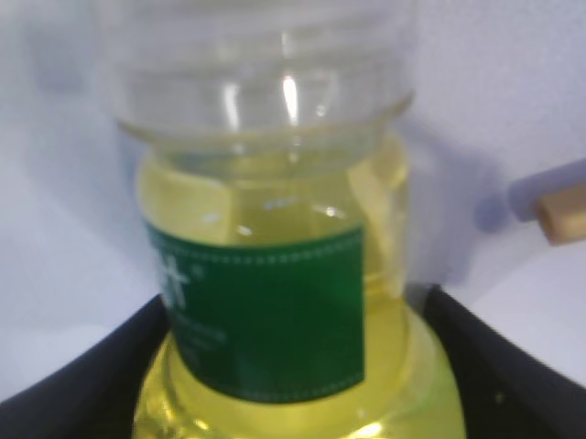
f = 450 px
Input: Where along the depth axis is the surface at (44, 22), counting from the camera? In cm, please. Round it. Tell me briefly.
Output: Around 9 cm.
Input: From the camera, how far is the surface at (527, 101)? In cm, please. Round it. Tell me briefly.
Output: 9 cm or so.
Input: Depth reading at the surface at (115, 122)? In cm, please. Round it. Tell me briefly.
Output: Maybe 10 cm.
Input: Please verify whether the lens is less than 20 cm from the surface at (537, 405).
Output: Yes.
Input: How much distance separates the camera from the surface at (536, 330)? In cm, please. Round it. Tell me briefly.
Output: 12 cm or so.
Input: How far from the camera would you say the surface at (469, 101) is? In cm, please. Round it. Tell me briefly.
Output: 9 cm from the camera.
